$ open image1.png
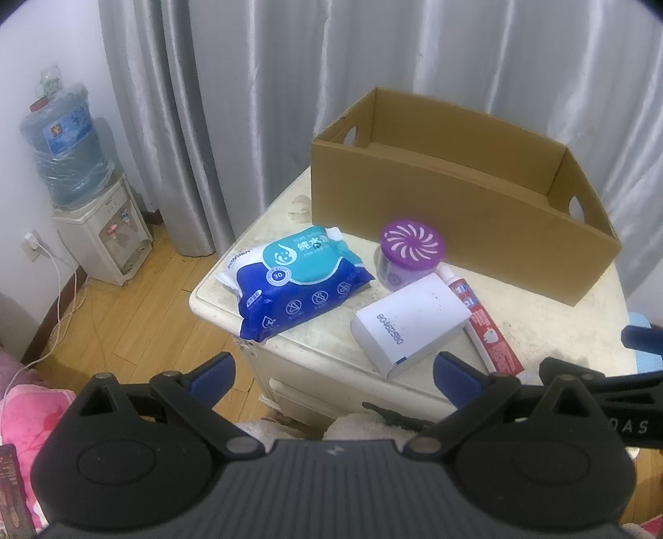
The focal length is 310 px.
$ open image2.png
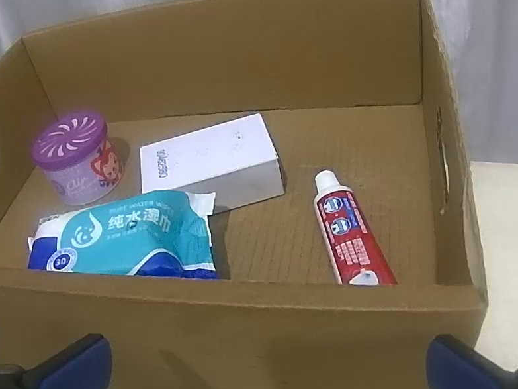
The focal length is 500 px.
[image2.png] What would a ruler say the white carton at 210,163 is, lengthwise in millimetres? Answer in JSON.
{"answer_mm": 88}
